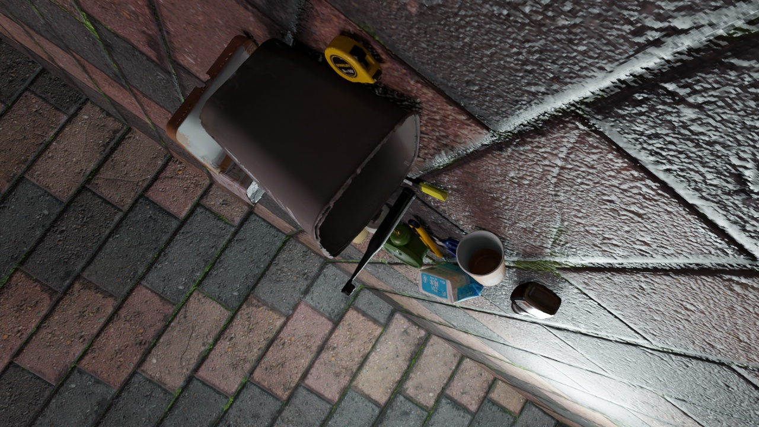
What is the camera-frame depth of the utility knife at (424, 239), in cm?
112.4
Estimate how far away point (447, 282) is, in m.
1.182
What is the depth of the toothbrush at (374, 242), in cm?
93.1
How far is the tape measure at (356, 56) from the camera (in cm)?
59.6
